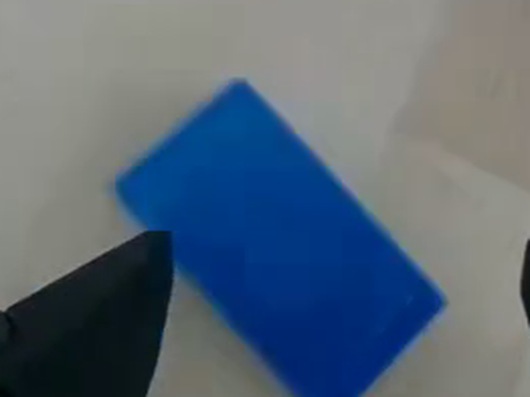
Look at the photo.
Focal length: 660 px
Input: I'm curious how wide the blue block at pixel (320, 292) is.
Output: 34 mm
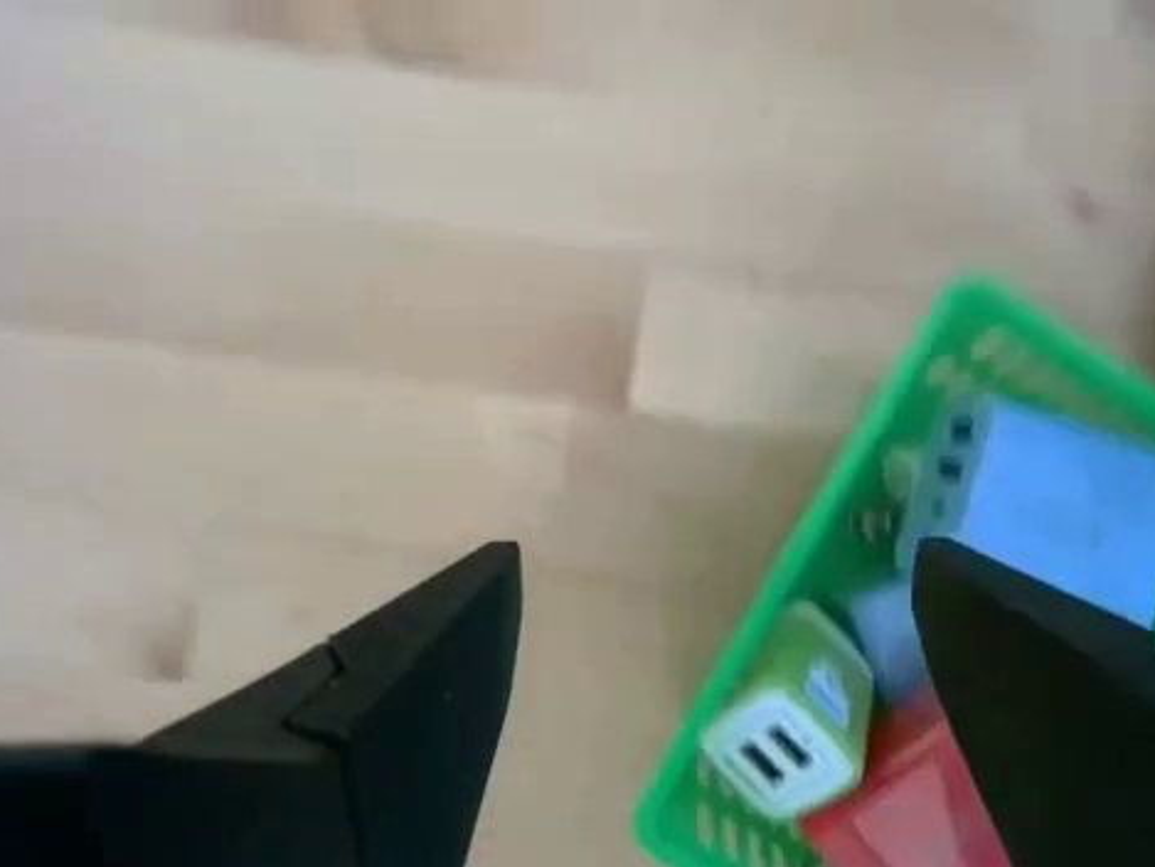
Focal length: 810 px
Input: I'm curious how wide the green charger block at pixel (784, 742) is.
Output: 32 mm
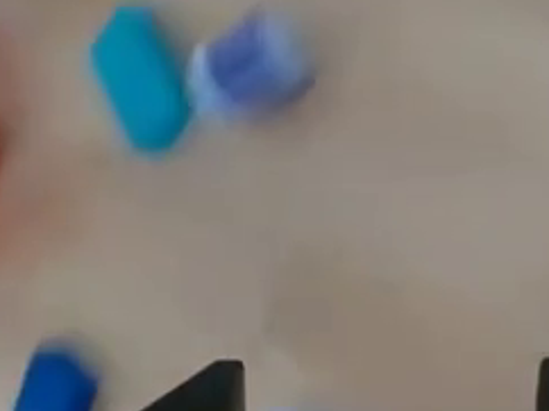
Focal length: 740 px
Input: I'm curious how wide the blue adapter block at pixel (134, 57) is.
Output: 37 mm
